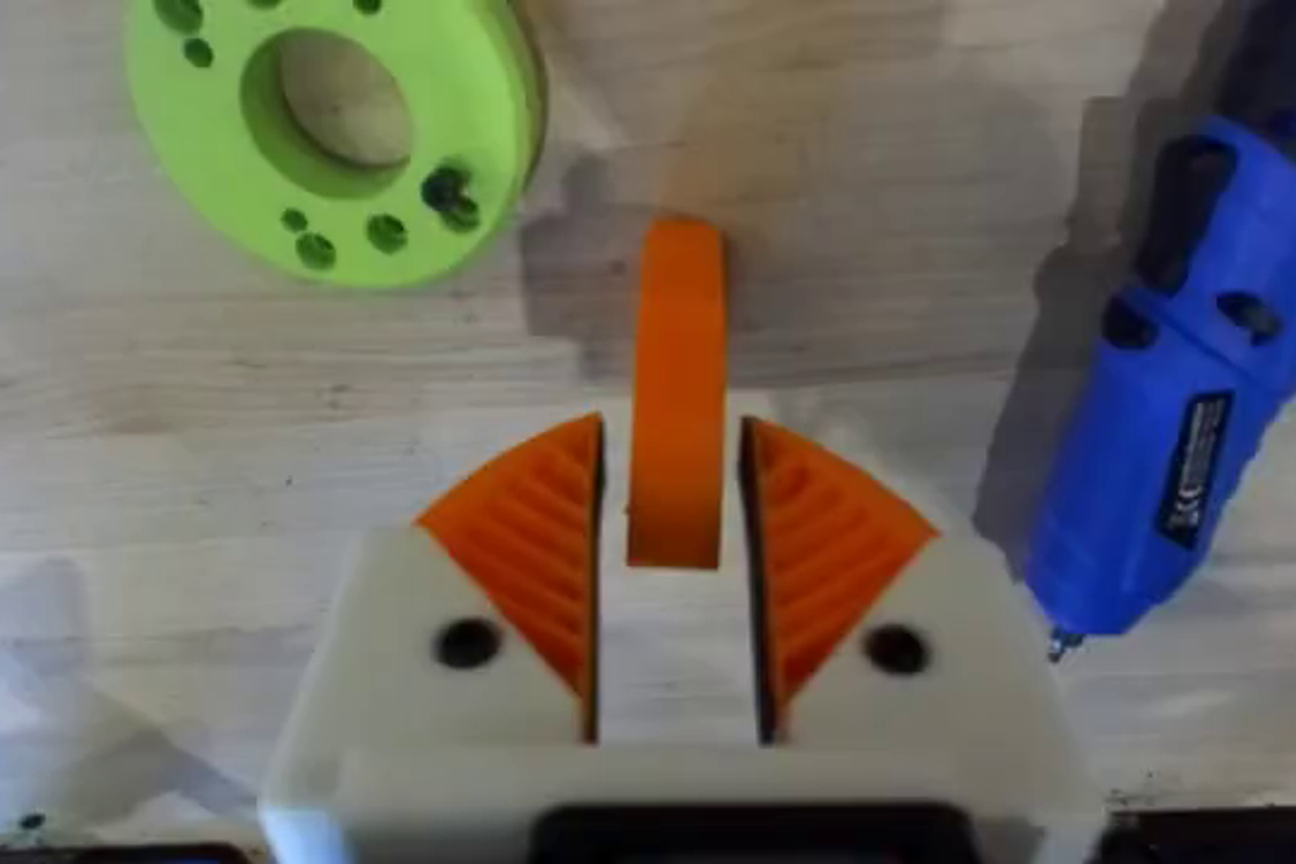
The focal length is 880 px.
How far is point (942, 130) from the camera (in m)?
0.214
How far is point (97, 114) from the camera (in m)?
0.215
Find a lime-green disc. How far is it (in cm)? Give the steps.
Location: (358, 226)
Endpoints: (154, 144), (538, 144)
Apparent size = 538 − 154 = 384 px
Physical size ≈ 8.7 cm
Distance = focal length × physical size / apparent size = 880 × 8.7 / 384 = 19.9 cm
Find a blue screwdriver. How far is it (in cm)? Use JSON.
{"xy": [1280, 183], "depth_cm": 18.4}
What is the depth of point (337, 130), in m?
0.215
